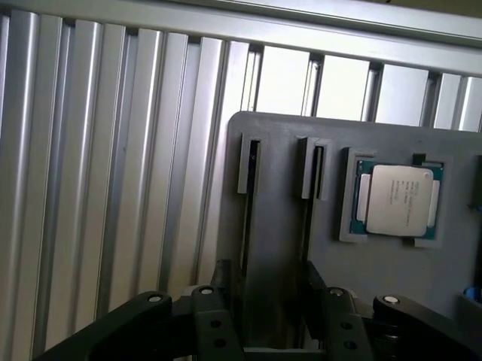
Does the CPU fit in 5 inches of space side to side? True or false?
true

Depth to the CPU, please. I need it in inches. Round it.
approx. 7 inches

